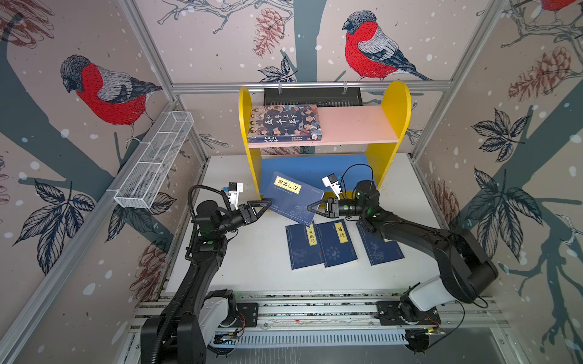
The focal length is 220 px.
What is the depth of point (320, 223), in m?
0.962
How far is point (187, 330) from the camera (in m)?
0.393
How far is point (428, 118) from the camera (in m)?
1.084
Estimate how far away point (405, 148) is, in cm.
120.7
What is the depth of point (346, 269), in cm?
84.2
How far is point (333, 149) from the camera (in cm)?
124.9
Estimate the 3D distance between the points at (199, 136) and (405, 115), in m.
0.976
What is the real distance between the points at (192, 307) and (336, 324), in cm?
50.1
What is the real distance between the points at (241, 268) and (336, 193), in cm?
49.3
